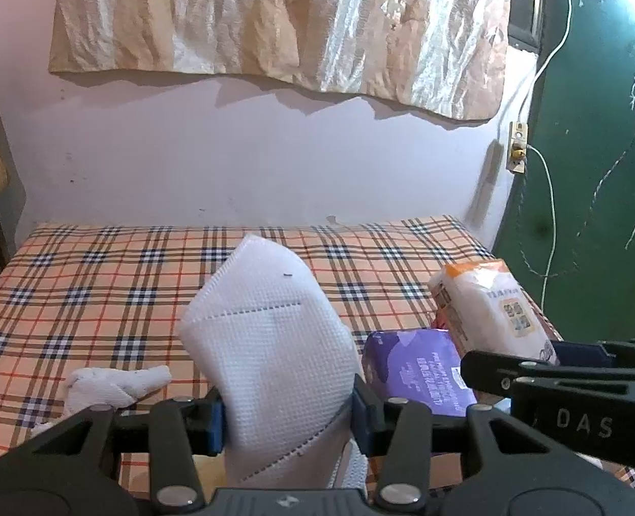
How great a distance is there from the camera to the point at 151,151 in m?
0.975

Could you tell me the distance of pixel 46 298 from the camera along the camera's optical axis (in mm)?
436

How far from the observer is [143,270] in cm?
52.2

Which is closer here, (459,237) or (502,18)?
(459,237)

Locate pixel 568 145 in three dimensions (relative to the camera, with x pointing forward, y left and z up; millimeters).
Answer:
(907, -747, 349)

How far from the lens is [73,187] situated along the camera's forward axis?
38.13 inches

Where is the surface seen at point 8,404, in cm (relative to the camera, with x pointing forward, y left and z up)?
(28.5, 33.4, -15.1)

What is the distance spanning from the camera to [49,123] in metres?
0.851

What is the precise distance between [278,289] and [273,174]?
0.982m

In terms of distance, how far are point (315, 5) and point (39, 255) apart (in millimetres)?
839

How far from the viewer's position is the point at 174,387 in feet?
1.185

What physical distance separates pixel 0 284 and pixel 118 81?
0.668 meters

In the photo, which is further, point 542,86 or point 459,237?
point 542,86

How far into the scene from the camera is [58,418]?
0.294 meters

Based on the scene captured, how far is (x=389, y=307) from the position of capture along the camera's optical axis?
0.527 meters

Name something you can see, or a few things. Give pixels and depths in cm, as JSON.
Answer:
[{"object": "rolled white cloth", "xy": [115, 387], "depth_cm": 30.6}, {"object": "folded white face mask", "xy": [267, 336], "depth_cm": 12.7}, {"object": "plaid bed sheet", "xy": [99, 295], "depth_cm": 45.9}]

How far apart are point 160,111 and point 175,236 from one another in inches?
20.43

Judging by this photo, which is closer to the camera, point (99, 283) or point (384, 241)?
point (99, 283)
